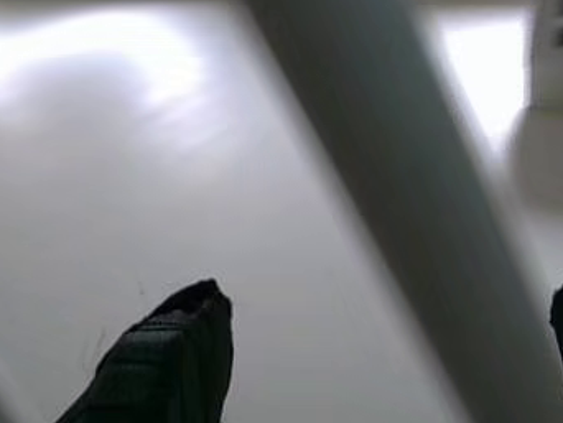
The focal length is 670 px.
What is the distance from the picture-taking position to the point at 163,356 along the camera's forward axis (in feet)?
0.257

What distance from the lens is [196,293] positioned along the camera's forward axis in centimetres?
10.2

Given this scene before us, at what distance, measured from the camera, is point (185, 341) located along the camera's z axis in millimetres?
82

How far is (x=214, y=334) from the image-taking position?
9.7cm

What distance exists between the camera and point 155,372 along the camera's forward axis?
0.076m

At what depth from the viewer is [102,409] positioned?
0.246 feet
